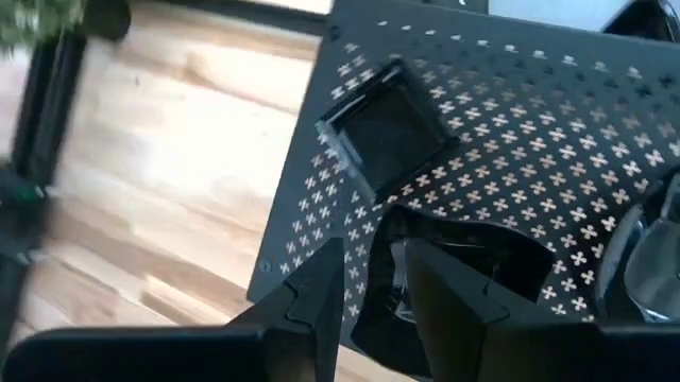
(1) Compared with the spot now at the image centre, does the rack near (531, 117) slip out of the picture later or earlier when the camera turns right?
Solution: later
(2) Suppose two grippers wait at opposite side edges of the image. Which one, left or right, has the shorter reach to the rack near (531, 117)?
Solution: right
